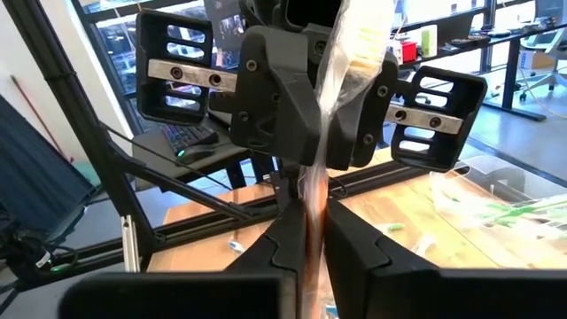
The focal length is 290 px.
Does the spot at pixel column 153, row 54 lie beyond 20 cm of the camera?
No.
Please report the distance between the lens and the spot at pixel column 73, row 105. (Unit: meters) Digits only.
0.483
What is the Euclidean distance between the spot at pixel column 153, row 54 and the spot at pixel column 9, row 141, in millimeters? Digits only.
3038
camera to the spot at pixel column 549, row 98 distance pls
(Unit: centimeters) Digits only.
295.0
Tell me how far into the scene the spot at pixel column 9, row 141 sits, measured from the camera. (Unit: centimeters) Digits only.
226.8
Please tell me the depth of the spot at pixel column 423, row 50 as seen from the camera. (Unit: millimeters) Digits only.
2222
